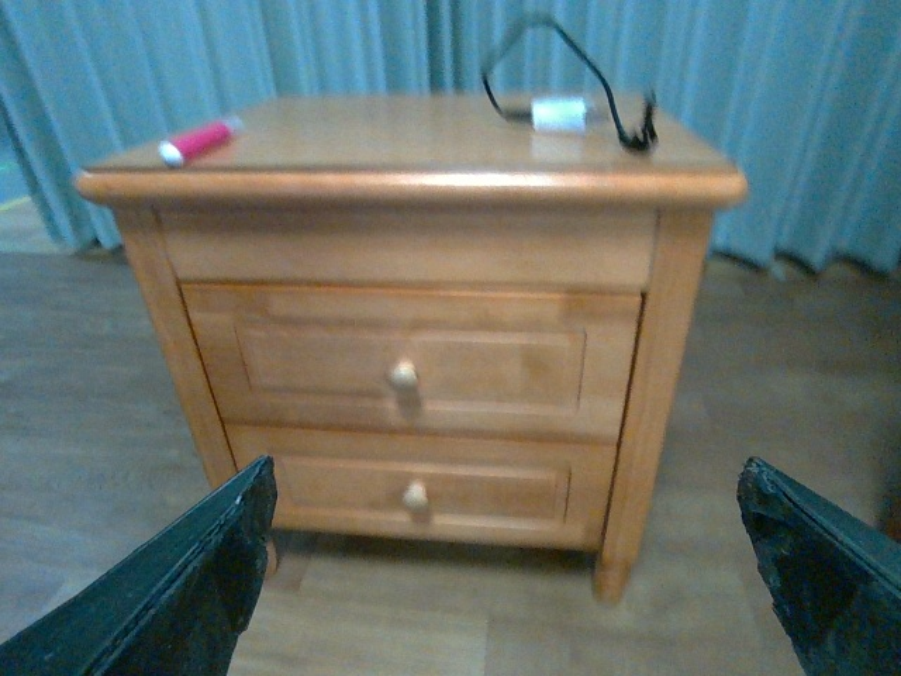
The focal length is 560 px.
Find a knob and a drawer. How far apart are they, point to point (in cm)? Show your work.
Knob: at (414, 496), depth ≈ 54.4 cm
Drawer: at (532, 365), depth ≈ 46.2 cm
Difference in the image plane ≈ 16.6 cm
Depth difference = 54.4 - 46.2 = 8.2 cm
Total distance = sqrt(difference in the image plane^2 + depth difference^2) = sqrt(16.6^2 + 8.2^2) = 18.5 cm
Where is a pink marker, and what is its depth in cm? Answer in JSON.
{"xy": [194, 141], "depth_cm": 43.1}
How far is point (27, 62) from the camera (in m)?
1.361
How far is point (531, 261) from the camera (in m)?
0.416
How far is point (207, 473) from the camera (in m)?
0.575
